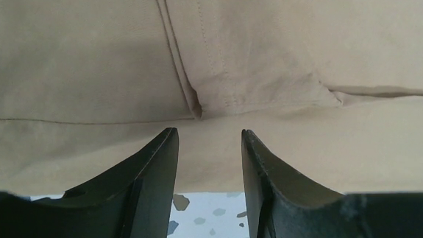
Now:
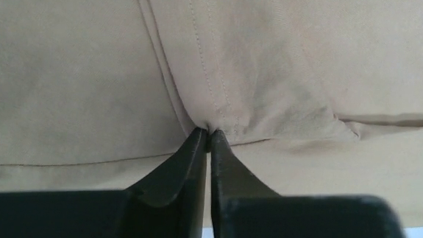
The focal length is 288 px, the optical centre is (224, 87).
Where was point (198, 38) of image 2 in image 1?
[201, 8]
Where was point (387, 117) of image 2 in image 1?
[366, 89]
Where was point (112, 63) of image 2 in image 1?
[125, 29]
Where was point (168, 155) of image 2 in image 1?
[173, 118]
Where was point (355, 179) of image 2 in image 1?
[340, 149]
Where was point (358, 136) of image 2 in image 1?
[341, 102]
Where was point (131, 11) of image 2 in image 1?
out of view
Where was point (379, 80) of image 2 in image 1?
[358, 53]
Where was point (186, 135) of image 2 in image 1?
[189, 99]
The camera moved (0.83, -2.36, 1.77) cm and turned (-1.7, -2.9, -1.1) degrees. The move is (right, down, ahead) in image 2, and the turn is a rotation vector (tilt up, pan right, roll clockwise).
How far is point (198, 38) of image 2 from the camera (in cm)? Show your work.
Match in image 1: (201, 8)
Lens distortion: small
Corrected for the turn = (201, 8) rotated by (1.7, 2.9, 1.1) degrees = (217, -1)
Parallax in y = -1 − 38 = -39 px
Pixels from centre = -1 − 87 = -88 px
Depth = (focal length × move down − pixels from centre × move ahead) / parallax = (288 × (-2.36) − (-88) × 1.77) / (-39) = (-679.68 − (-155.76)) / (-39) = -523.92 / (-39) = 13.4 cm
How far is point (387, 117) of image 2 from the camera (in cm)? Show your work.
Match in image 1: (366, 89)
Lens distortion: small
Corrected for the turn = (366, 89) rotated by (1.7, 2.9, 1.1) degrees = (385, 83)
Parallax in y = 83 − 117 = -34 px
Pixels from centre = 83 − 87 = -4 px
Depth = (focal length × move down − pixels from centre × move ahead) / parallax = (288 × (-2.36) − (-4) × 1.77) / (-34) = (-679.68 − (-7.08)) / (-34) = -672.6 / (-34) = 19.8 cm
